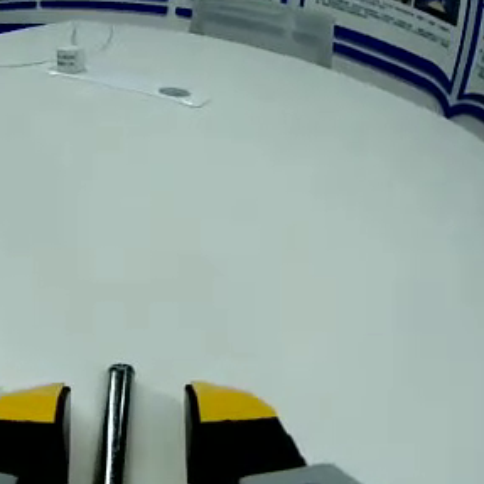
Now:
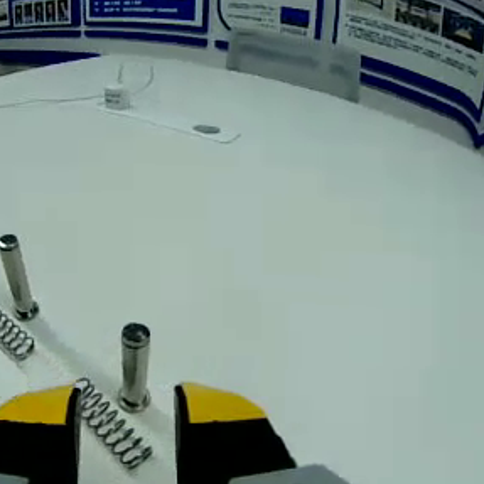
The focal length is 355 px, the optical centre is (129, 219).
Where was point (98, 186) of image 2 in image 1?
[45, 163]
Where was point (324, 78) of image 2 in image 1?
[291, 46]
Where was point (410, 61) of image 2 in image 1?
[380, 31]
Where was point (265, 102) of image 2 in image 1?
[235, 65]
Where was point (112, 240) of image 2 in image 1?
[61, 236]
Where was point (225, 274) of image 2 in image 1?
[214, 278]
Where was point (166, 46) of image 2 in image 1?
[124, 14]
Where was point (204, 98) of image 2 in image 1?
[169, 61]
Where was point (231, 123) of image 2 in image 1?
[201, 87]
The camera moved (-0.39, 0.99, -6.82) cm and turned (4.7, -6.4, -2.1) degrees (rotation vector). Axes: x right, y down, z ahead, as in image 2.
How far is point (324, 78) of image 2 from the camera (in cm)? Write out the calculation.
Same point in image 1: (291, 46)
Lens distortion: too large to triangulate
Estimated depth ≈ 89.8 cm
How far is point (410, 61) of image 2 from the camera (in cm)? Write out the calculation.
Same point in image 1: (380, 31)
Lens distortion: too large to triangulate
Estimated depth ≈ 132.7 cm
